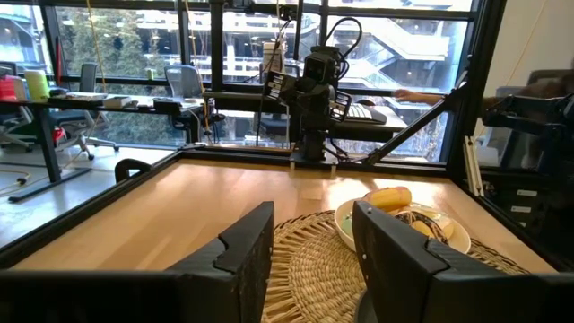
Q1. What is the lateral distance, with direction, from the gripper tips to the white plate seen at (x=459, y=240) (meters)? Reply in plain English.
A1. 0.230 m right or so.

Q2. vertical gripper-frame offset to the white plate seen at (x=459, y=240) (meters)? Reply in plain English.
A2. Should be 0.187 m down.

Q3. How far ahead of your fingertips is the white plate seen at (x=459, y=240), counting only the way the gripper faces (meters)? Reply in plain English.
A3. The white plate seen at (x=459, y=240) is 0.253 m ahead.

